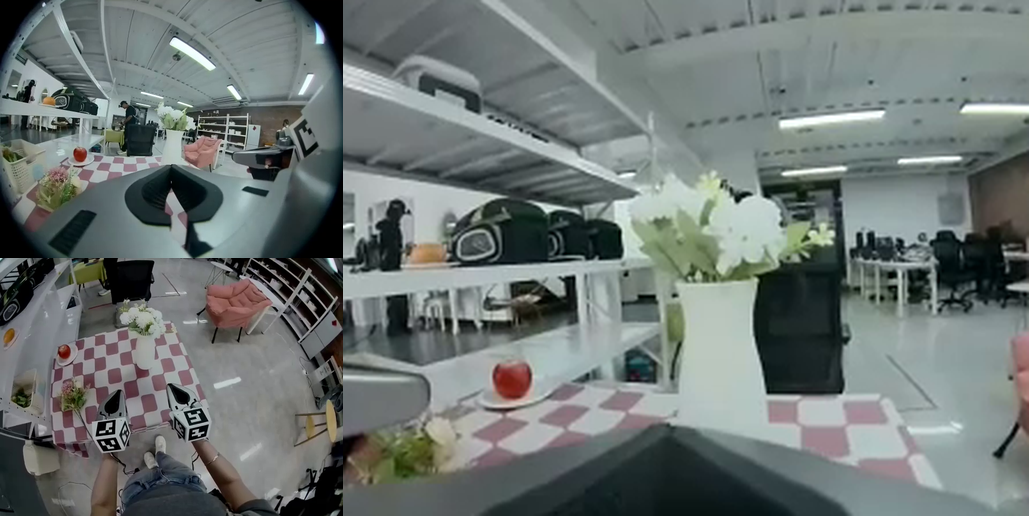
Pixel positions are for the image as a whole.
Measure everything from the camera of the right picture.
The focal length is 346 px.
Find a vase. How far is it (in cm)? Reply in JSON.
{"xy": [719, 353], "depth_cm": 30.1}
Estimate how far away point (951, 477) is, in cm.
115.2
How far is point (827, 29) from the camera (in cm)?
238.9
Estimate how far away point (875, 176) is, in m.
5.05
